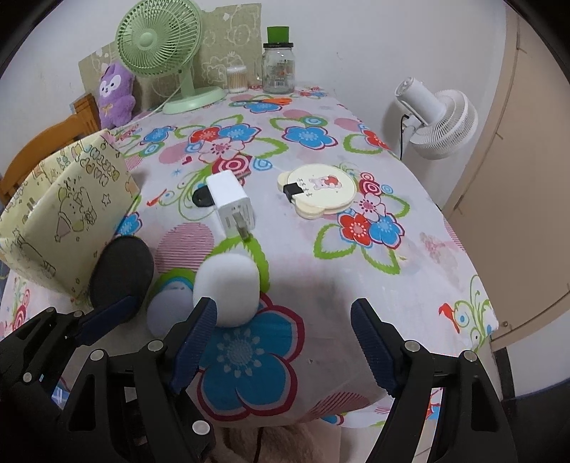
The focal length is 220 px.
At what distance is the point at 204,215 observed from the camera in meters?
0.204

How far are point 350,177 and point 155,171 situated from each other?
0.835 feet

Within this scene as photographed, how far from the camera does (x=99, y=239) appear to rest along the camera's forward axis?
164 mm

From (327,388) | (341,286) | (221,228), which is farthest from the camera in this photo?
(221,228)

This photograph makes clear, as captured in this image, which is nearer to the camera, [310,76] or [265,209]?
[265,209]

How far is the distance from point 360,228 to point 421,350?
0.142 meters

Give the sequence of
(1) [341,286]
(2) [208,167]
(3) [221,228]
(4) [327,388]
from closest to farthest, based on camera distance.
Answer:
(4) [327,388] < (1) [341,286] < (3) [221,228] < (2) [208,167]

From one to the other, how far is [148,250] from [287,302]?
0.121 meters

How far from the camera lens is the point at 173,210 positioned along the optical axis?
0.689 ft

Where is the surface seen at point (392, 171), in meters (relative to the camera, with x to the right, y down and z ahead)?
(0.143, -0.094, 0.250)

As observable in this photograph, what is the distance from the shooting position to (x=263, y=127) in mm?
319

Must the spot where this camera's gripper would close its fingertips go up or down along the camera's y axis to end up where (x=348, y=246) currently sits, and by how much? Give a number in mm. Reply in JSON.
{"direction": "up", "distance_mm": 34}

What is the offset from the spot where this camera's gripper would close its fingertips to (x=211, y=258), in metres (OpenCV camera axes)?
(-0.054, -0.026, 0.026)

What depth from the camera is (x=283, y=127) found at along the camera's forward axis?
320mm

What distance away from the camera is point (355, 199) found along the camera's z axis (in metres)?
0.217

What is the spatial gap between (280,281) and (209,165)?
0.600 feet

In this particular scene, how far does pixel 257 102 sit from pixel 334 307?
1.486 feet

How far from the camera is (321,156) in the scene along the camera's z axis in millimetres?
264

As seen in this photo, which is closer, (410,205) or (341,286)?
(341,286)

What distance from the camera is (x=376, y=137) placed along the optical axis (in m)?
0.313

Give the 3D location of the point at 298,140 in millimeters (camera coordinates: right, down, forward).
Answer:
(22, -149, 290)

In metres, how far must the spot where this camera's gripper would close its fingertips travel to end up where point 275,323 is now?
0.023

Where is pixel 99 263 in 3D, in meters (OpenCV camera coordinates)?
(-0.166, 0.018, 0.147)

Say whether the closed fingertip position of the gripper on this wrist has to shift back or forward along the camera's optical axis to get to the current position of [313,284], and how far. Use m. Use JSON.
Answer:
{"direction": "forward", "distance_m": 0.031}

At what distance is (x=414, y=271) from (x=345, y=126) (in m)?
0.283

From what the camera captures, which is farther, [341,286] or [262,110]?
[262,110]

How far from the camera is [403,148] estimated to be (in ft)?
1.979
